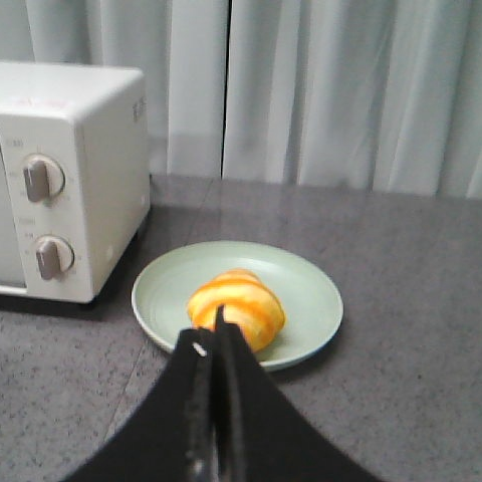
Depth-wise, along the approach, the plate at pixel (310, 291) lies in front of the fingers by 34.5 cm.
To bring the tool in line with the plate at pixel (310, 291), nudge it right.
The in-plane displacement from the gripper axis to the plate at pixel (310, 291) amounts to 10.3 cm right and 16.1 cm down.
